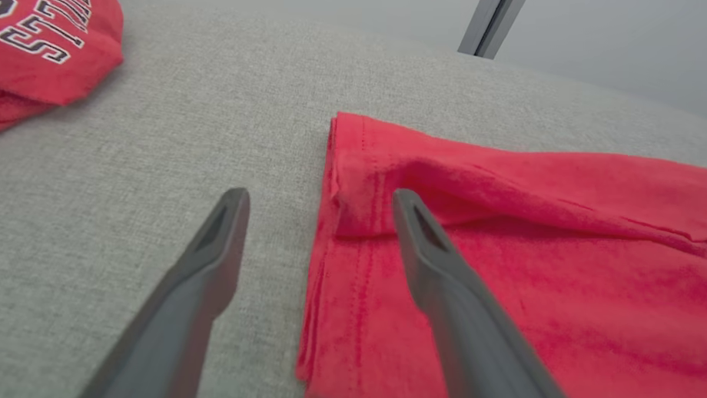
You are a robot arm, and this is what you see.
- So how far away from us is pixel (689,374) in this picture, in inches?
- The camera is 5.7 in from pixel (689,374).
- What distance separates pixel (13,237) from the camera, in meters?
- I'd estimate 0.127 m.
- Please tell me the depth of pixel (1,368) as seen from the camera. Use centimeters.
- The depth is 10.2 cm.
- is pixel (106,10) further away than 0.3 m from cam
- no
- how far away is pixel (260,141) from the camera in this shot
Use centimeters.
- Pixel (260,141) sits about 18.6 cm away.
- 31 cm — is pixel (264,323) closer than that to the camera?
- yes
